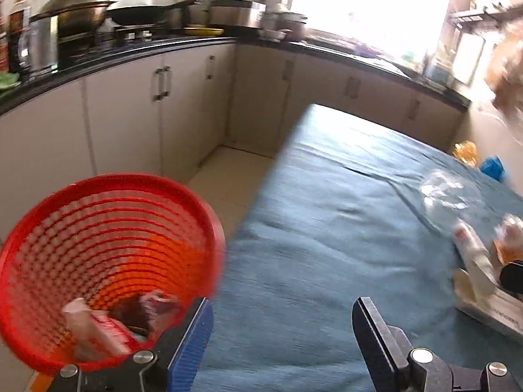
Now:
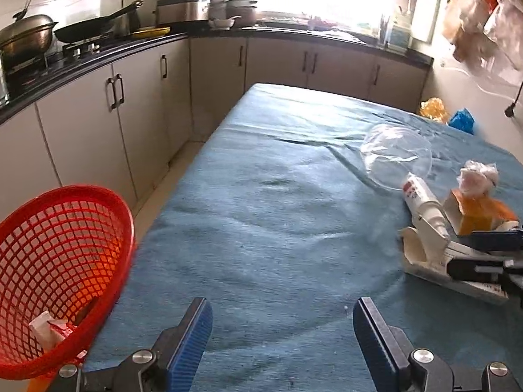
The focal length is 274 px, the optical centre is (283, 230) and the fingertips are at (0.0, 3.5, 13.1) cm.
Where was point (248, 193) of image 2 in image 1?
[327, 217]
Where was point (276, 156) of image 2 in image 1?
[346, 184]
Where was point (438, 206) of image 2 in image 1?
[486, 254]
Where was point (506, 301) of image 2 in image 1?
out of view
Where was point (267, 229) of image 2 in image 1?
[347, 255]
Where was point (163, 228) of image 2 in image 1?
[251, 240]
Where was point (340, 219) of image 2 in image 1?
[406, 255]
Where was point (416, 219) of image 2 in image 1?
[469, 263]
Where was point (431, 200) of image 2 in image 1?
[481, 248]
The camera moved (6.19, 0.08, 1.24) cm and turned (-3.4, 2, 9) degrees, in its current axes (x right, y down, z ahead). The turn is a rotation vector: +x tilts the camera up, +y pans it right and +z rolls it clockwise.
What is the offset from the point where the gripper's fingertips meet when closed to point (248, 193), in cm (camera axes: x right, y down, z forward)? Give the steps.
In image 1: (327, 217)
Lens distortion: small
Corrected for the turn = (327, 217) rotated by (3.4, -2, -9) degrees = (314, 195)
Parallax in x = 314 - 248 = 66 px
Pixels from centre = 314 - 283 = 31 px
Depth = (focal length * move right - pixels from centre * move ahead) / parallax = (274 * 6.19 - 31 * 1.24) / 66 = (1696.06 - 38.44) / 66 = 1657.62 / 66 = 25.1 cm
Right of the camera = (x - centre x) * depth / focal length = (248 - 283) * 25.1 / 274 = -3.2 cm
Down from the camera = (y - centre y) * depth / focal length = (193 - 230) * 25.1 / 274 = -3.4 cm
Offset = (right, down, depth) - fingertips = (-3.2, -3.4, 25.1) - (0.0, 3.5, 13.1) = (-3.2, -6.9, 12.0) cm
Would closing now pinch that exact spot? no
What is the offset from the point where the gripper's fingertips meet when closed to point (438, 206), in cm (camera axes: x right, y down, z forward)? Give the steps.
In image 1: (486, 254)
Lens distortion: too large to triangulate
Estimated depth: about 22.2 cm
Right of the camera: about 14.3 cm
Down from the camera: about -2.3 cm
Offset = (right, down, depth) - fingertips = (14.3, -2.3, 22.2) - (0.0, 3.5, 13.1) = (14.3, -5.8, 9.1) cm
Would closing now pinch that exact spot? no
